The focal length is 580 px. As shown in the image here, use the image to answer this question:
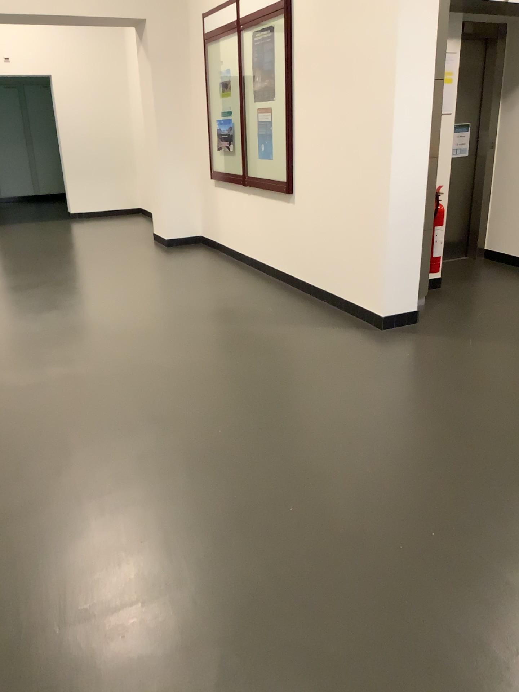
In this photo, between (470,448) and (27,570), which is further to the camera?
(470,448)

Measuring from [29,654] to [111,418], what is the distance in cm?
136

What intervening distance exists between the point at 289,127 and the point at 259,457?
3.11 metres

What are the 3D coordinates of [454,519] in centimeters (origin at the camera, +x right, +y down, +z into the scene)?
(70, 65, 207)

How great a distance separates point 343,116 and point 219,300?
169cm

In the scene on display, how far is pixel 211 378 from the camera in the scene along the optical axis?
328 centimetres

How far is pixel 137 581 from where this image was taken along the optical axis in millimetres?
1826

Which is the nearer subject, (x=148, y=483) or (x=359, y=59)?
(x=148, y=483)

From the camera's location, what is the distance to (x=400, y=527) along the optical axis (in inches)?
80.3

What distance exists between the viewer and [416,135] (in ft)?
11.8

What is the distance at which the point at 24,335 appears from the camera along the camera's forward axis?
13.3 ft

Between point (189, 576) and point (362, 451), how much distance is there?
0.99 meters

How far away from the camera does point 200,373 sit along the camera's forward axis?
132 inches

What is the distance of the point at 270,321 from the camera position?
4.20m

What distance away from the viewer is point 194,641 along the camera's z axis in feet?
5.30

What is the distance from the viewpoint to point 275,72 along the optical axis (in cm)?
470

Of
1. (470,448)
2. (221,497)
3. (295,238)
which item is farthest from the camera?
(295,238)

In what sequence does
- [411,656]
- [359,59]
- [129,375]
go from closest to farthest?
1. [411,656]
2. [129,375]
3. [359,59]

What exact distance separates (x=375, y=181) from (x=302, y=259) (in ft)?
3.90

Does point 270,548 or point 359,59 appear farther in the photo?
point 359,59

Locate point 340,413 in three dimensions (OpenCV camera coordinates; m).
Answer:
(0.41, 0.37, 2.85)

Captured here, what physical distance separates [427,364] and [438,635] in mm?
1962

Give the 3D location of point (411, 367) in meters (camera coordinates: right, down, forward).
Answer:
(0.89, 0.17, 3.35)
